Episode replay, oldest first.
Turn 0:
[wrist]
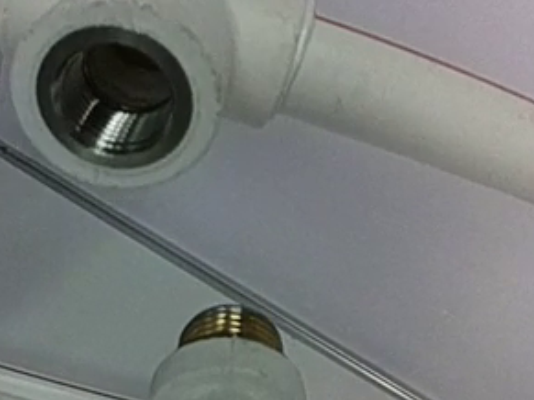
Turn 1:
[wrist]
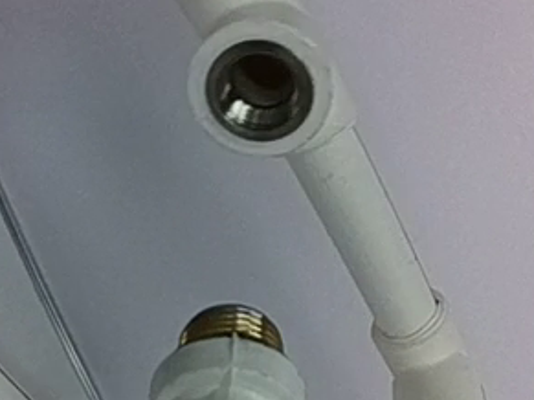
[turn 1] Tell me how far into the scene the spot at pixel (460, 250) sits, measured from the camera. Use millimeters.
approximately 623 millimeters
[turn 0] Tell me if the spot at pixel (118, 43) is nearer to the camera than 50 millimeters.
no
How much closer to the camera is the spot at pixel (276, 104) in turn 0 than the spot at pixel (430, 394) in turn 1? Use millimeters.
88 millimeters
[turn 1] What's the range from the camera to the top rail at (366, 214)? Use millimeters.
approximately 216 millimeters
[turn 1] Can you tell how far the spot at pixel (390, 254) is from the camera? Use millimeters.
approximately 224 millimeters
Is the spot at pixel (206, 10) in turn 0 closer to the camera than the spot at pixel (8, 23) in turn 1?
yes
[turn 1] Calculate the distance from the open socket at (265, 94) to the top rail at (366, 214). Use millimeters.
approximately 66 millimeters
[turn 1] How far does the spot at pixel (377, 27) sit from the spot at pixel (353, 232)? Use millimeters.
approximately 452 millimeters
